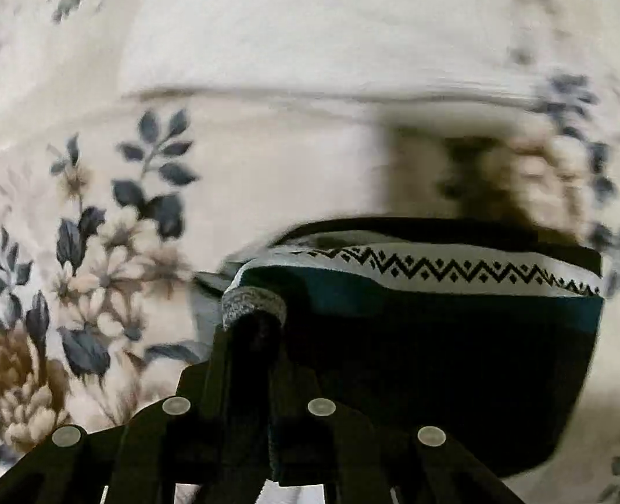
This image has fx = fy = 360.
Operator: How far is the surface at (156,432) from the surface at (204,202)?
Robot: roughly 4.6 in
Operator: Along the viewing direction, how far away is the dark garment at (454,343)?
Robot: roughly 4.5 in
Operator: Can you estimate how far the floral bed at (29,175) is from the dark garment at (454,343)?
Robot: roughly 9.2 in
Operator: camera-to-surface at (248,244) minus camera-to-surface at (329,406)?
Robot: roughly 3.4 in
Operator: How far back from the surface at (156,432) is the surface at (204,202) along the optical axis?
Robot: roughly 3.9 in
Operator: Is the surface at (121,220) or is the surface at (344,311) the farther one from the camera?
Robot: the surface at (121,220)
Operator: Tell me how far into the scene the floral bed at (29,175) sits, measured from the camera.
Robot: roughly 6.4 in
